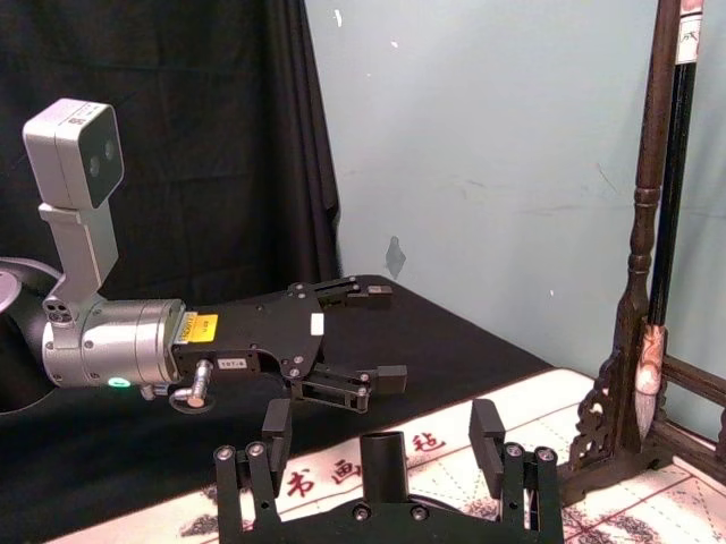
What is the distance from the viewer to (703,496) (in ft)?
0.971

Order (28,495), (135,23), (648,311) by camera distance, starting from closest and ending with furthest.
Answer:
(648,311) < (28,495) < (135,23)

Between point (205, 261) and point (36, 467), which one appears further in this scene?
point (205, 261)

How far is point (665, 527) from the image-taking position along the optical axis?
0.276 metres

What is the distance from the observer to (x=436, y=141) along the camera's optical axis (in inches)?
23.59

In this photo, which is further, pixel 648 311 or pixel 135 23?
pixel 135 23

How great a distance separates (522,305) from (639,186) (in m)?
0.271

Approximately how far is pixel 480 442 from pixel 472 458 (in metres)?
0.224

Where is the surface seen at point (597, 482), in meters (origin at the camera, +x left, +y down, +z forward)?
(-0.162, 0.144, 0.302)

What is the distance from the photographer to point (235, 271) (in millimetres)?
935

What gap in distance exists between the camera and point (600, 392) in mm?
288

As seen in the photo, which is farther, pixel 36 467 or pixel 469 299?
pixel 469 299

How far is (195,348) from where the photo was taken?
0.286 meters

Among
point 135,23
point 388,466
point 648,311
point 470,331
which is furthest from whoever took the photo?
point 135,23

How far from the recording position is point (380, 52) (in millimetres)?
674

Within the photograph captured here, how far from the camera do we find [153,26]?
77.0 cm

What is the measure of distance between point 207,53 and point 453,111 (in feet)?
1.721

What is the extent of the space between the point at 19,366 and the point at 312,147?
706 mm

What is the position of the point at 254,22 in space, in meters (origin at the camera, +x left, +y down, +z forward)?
(0.205, -0.486, 0.860)

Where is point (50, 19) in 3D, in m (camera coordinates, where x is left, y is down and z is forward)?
(0.485, -0.396, 0.695)

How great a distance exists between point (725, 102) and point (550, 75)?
156 millimetres

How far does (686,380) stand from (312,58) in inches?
32.96

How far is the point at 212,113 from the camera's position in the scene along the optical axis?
850 mm
